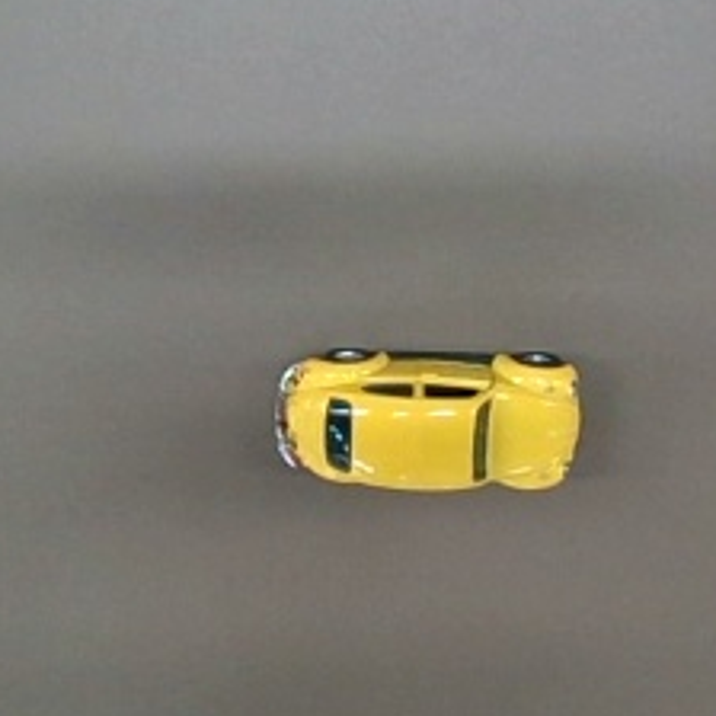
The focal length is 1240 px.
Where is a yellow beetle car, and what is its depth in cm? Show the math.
Position in the image: (429, 423)
Edges: (276, 418), (579, 423)
Apparent size = √((579 − 276)² + (423 − 418)²) = 303 px
Physical size ≈ 10.8 cm
Distance = focal length × physical size ÷ apparent size = 1240 × 10.8 ÷ 303 = 44.2 cm
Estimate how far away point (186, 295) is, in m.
0.447
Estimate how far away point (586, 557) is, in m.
0.476
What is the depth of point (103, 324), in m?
0.448
